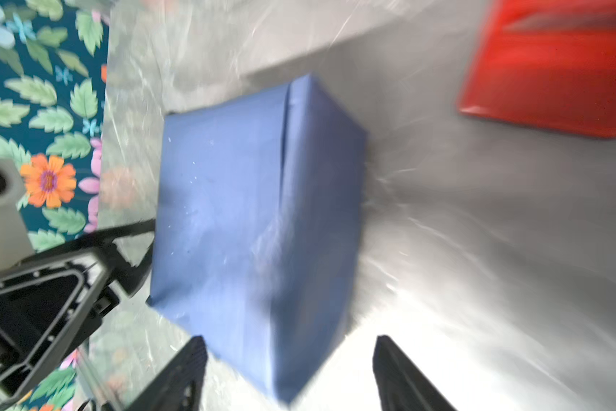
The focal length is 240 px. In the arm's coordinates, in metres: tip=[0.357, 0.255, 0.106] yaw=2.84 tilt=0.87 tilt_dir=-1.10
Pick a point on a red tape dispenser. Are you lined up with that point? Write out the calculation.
Red tape dispenser: pixel (544, 71)
Spot straight below the gripper: (285, 347)
Gap right in the image ≈ 0.083 m
Gap up in the image ≈ 0.092 m
Image right, in the arm's axes = (cos(yaw), sin(yaw)) = (cos(2.84), sin(2.84)) = (-0.955, 0.297)
Image up, in the arm's axes = (-sin(yaw), cos(yaw)) = (-0.297, -0.955)
Move = gap right · image right + gap up · image up = 0.083 · (-0.955, 0.297) + 0.092 · (-0.297, -0.955) = (-0.107, -0.063) m
Target = tip + move = (0.357, 0.255) + (-0.107, -0.063) = (0.250, 0.192) m
Distance to move = √((-0.107)² + (-0.063)²) = 0.124 m
Lined up (within 0.02 m)? 0.124 ≥ 0.02, so no
